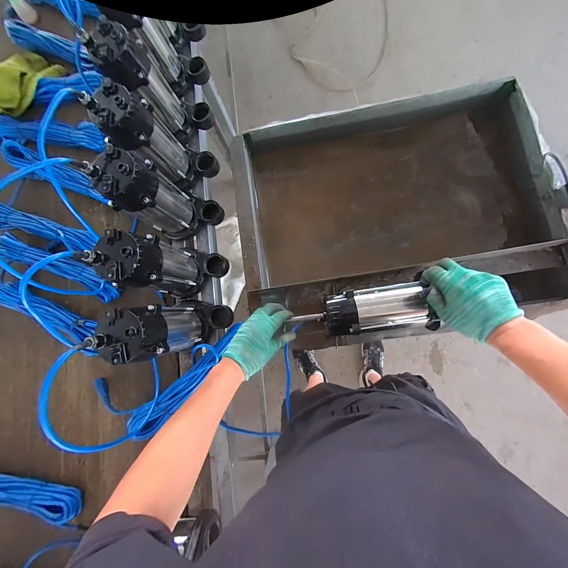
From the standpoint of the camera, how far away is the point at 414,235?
0.712 m

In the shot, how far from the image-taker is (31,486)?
615mm

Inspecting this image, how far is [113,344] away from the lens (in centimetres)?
39.9

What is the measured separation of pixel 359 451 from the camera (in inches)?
11.49

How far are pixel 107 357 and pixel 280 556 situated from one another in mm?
347

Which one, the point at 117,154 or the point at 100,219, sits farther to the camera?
the point at 100,219

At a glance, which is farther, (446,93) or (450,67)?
(450,67)

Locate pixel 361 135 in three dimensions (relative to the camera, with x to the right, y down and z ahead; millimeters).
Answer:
(227, -432, 723)

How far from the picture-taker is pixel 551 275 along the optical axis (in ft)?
2.038

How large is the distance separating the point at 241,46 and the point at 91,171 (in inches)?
69.37

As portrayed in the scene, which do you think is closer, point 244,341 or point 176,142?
point 244,341

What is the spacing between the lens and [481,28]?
4.573ft

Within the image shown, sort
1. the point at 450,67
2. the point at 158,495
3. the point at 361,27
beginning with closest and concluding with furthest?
the point at 158,495 → the point at 450,67 → the point at 361,27

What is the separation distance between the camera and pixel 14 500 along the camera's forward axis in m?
0.594

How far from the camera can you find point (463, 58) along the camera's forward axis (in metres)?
1.435

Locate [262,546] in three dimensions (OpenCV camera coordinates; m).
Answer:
(-0.018, 0.218, 0.206)

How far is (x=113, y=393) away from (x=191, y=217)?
1.581 feet

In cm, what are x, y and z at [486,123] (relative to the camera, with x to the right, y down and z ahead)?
(56.0, -44.3, 68.7)

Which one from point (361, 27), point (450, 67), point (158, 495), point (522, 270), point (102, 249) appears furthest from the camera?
point (361, 27)

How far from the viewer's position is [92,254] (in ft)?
1.305

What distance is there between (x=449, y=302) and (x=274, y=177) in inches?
24.34

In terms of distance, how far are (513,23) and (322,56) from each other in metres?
1.052

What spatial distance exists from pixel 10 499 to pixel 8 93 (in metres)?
1.055
